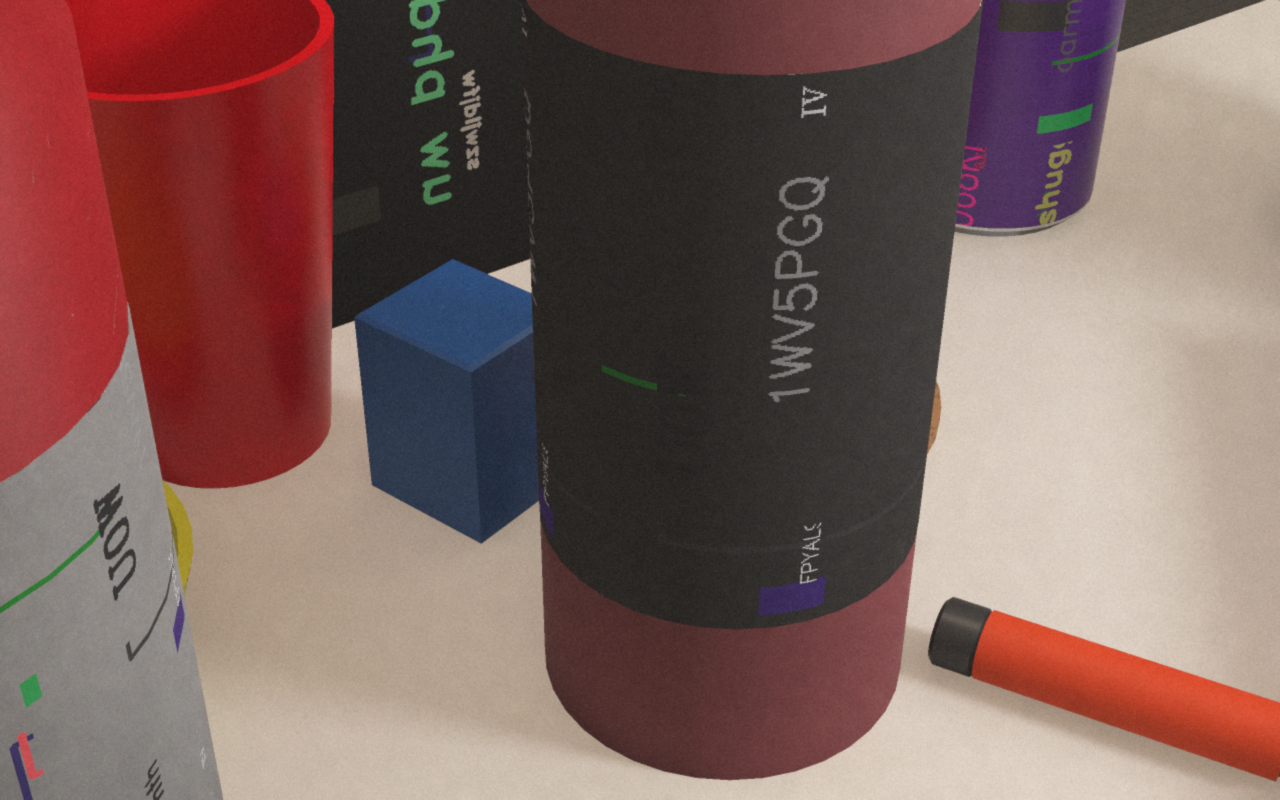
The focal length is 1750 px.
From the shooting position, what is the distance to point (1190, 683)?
347 mm

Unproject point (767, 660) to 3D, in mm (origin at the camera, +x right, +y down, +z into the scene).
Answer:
(24, 49, 327)

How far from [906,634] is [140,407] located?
216 mm

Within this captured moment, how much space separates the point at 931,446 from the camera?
435 millimetres

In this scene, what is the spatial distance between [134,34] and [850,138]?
0.211 metres

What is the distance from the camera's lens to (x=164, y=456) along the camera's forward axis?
41.6 cm

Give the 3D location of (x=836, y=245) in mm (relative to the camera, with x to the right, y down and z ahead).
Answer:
(31, -24, 278)

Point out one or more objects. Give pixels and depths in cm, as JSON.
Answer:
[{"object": "cup", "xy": [221, 221], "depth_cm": 37.3}]

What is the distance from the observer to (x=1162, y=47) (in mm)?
635

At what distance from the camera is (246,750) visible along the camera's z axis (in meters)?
0.351

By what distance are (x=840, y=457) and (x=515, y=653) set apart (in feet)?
0.338

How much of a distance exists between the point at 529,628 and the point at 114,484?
0.192 meters

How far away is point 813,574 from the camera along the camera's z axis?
318 mm

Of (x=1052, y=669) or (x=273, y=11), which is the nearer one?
(x=1052, y=669)

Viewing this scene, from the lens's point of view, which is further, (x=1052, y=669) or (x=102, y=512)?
(x=1052, y=669)

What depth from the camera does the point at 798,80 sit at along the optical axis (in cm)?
26.0

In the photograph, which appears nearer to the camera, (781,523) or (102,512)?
(102,512)

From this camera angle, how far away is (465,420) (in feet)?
1.261
